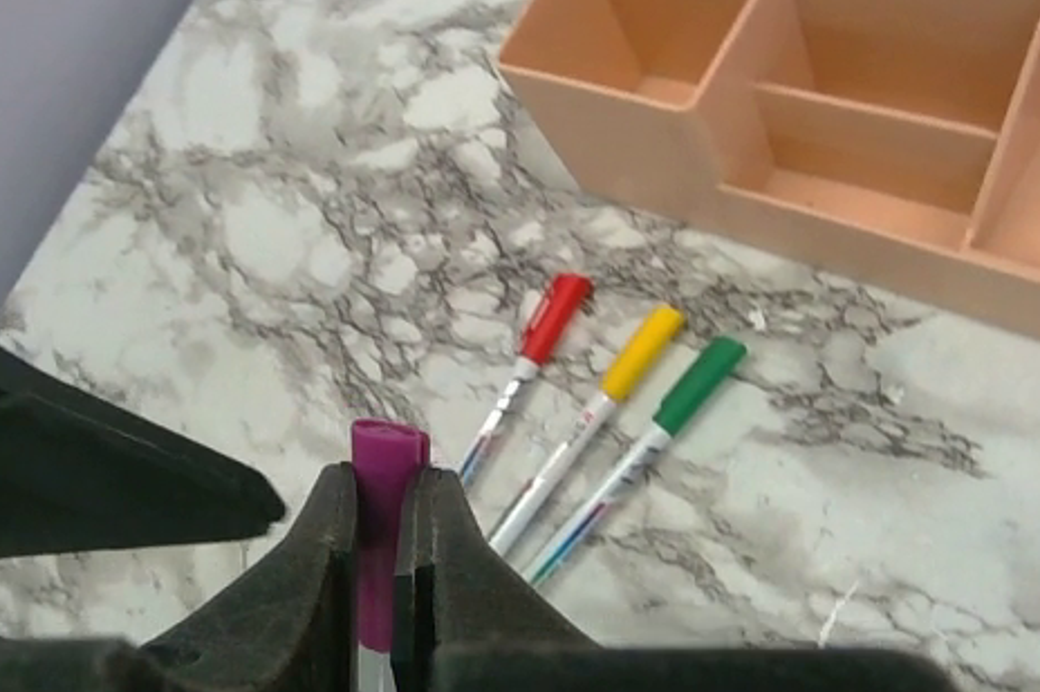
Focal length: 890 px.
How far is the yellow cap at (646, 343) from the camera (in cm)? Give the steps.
True size ~ 4.1 cm
Edge pixels: (607, 395), (672, 310)
Size in pixels = sqrt((672 - 607)**2 + (395 - 310)**2) = 107 px
Depth = focal length * true size / size in pixels = 890 * 4.1 / 107 = 34.1 cm
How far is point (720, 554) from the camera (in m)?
0.31
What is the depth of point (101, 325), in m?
0.53
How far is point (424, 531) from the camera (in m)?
0.11
